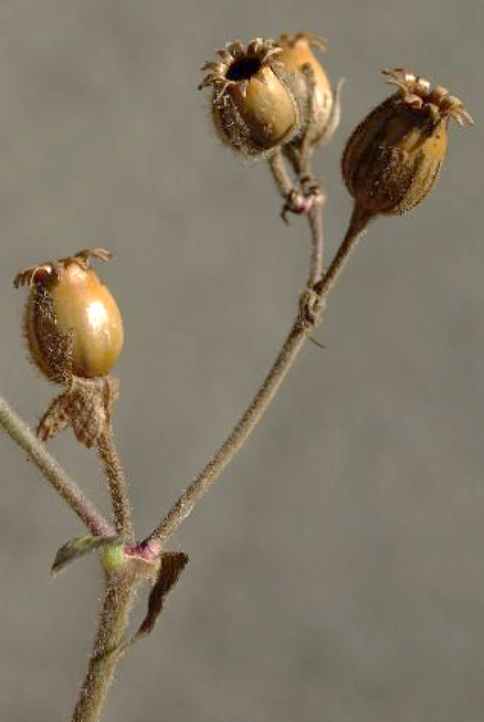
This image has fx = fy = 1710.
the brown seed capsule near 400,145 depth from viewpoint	6.5 inches.
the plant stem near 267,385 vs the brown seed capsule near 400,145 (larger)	The plant stem.
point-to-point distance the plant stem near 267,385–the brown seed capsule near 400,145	1.0 inches.
